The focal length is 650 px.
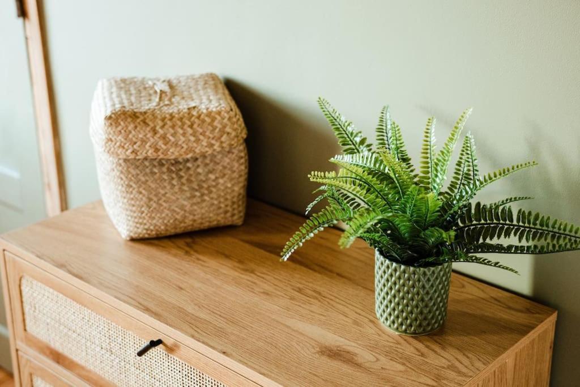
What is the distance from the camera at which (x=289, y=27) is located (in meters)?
1.34

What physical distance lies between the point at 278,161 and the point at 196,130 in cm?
26

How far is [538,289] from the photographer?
115cm

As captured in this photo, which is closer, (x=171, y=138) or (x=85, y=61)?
(x=171, y=138)

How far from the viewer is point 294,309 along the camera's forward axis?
112 centimetres

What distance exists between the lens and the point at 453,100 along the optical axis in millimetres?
1146

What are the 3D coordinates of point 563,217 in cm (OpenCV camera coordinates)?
(45, 4, 108)

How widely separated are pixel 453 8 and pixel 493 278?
0.49 m

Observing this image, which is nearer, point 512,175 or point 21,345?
point 512,175

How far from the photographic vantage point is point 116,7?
164cm

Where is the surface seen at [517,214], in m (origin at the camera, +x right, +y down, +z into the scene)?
(0.34, 0.03, 0.98)

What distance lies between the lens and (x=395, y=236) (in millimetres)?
1007

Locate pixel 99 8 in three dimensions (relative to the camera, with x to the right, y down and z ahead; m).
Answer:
(-0.49, -0.48, 1.68)

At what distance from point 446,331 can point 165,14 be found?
0.98 meters

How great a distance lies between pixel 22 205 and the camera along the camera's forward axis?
2.11 m

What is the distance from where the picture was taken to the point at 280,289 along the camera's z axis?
1.18 m

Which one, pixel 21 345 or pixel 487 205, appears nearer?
pixel 487 205

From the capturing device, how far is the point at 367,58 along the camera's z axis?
124 centimetres

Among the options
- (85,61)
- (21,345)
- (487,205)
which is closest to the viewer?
(487,205)

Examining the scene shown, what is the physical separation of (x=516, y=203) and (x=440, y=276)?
0.73ft

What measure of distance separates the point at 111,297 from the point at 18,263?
1.03 feet

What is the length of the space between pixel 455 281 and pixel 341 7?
561 mm

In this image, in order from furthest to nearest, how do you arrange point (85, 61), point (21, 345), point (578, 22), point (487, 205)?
point (85, 61)
point (21, 345)
point (487, 205)
point (578, 22)
